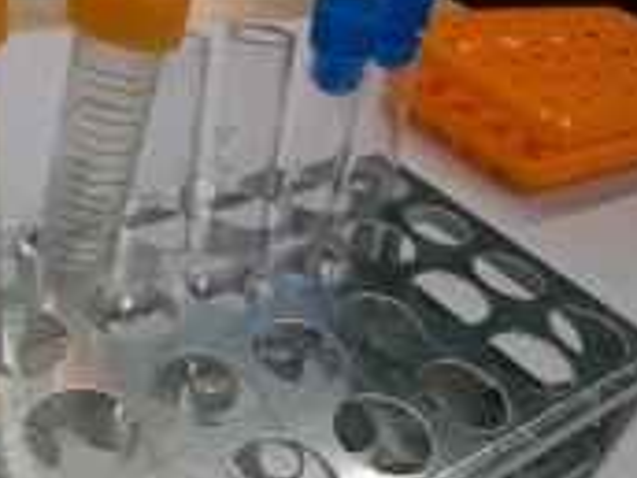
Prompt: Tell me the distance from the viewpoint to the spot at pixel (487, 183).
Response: 424 mm.

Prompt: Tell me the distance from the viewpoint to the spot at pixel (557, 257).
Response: 379 mm.

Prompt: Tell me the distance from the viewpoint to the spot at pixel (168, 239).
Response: 174 mm.

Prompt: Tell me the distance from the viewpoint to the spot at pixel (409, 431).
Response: 147 mm.

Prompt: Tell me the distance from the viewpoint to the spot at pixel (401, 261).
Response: 193 mm.

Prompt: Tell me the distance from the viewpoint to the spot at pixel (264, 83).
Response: 175 mm.

